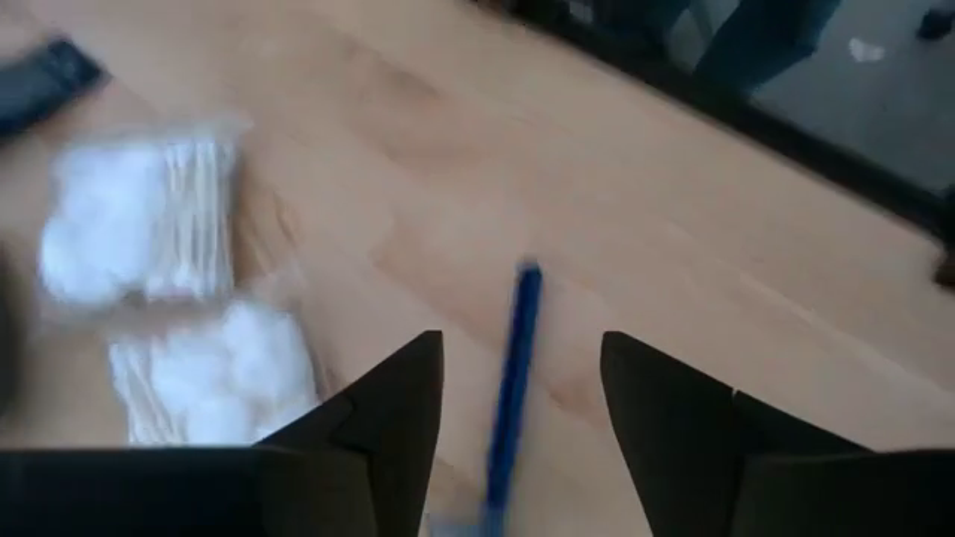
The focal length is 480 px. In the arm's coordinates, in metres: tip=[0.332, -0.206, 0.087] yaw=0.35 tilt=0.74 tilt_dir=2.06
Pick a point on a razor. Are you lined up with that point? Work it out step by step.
Razor: pixel (509, 379)
Where the gripper would land, going straight down: (536, 405)
Gap right in the image ≈ -0.010 m
Gap up in the image ≈ 0.010 m
Image right, in the arm's axes = (cos(yaw), sin(yaw)) = (cos(0.35), sin(0.35)) = (0.939, 0.343)
Image up, in the arm's axes = (-sin(yaw), cos(yaw)) = (-0.343, 0.939)
Move = gap right × image right + gap up × image up = -0.010 × (0.939, 0.343) + 0.010 × (-0.343, 0.939) = (-0.013, 0.006) m
Goal = tip + move = (0.332, -0.206) + (-0.013, 0.006) = (0.319, -0.200) m
Length of the move = √((-0.013)² + 0.006²) = 0.014 m
Lined up (within 0.02 m)? 0.014 < 0.02, so yes
